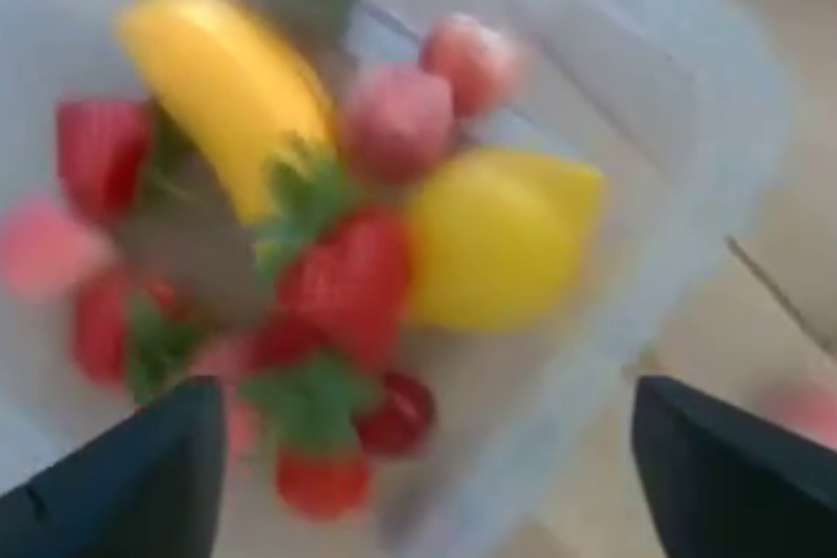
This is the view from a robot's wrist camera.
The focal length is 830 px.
Q1. gripper cam: up or down to line up with the yellow banana at column 221, row 87?
A1. up

Q2. Is the closest approach of the TCP's axis to the yellow lemon at column 498, row 242 within 0.04 metres?
A2. yep

Q3. How far across, left or right, is the yellow banana at column 221, row 87 from the jaws?
A3. left 0.049 metres

Q4. How far does the TCP still need to travel forward to reach the level of the yellow lemon at column 498, row 242?
A4. roughly 0.087 metres

Q5. How far forward of the tool tip is the yellow banana at column 221, row 87, along the tool axis?
A5. roughly 0.113 metres

